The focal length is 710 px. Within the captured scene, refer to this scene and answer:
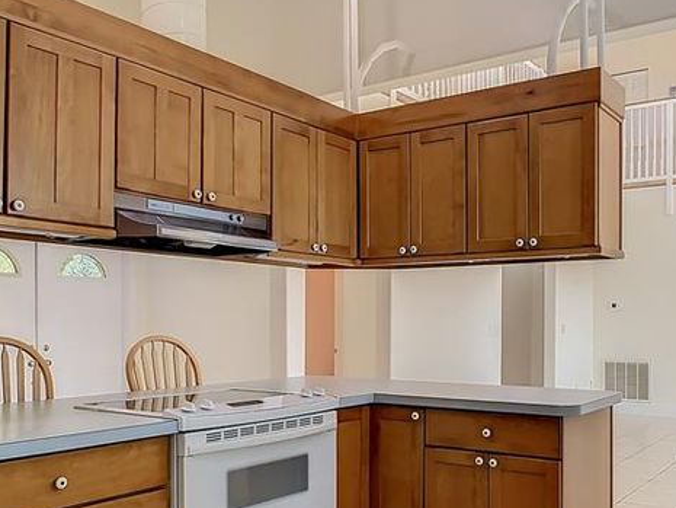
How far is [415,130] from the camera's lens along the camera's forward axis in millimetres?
3628

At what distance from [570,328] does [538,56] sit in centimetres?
465

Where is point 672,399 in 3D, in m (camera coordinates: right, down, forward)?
(4.29, 1.85, 8.57)

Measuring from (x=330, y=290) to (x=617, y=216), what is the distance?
514cm

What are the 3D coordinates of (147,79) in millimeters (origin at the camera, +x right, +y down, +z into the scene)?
(-708, -644, 2929)

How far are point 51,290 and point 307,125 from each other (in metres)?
3.94

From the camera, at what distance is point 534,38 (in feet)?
13.5

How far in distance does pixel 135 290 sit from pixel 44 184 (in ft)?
15.1

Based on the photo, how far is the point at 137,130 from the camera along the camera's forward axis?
2877 millimetres

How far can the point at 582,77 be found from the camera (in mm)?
3105

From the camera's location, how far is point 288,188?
3.46 meters

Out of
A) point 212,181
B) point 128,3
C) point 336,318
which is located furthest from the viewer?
point 336,318

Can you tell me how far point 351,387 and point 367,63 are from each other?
7.55ft

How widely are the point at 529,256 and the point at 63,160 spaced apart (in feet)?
6.35

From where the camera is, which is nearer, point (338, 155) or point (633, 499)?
point (338, 155)

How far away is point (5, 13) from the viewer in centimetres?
254

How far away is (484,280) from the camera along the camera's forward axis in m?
6.89

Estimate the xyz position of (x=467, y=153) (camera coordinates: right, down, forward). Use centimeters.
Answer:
(62, -47, 343)

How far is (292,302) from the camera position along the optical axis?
550cm

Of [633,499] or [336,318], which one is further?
[336,318]

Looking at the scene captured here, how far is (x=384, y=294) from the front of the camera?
22.6ft

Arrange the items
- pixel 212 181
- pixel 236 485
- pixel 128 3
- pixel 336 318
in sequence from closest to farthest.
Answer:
1. pixel 236 485
2. pixel 212 181
3. pixel 128 3
4. pixel 336 318

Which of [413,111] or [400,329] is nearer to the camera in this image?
[413,111]
